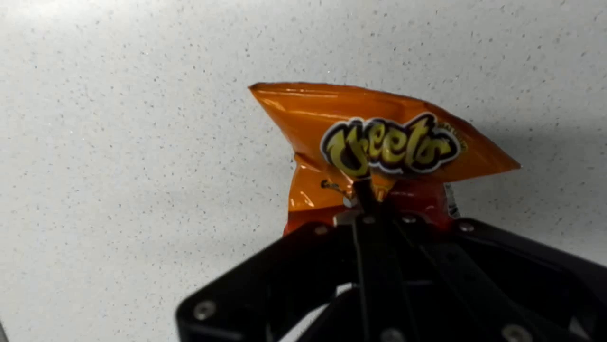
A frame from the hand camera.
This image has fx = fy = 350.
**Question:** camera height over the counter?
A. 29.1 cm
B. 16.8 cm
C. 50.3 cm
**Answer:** A. 29.1 cm

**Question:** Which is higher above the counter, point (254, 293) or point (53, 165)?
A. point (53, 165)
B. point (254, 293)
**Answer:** B. point (254, 293)

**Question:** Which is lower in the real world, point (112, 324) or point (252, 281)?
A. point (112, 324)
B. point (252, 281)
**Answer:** A. point (112, 324)

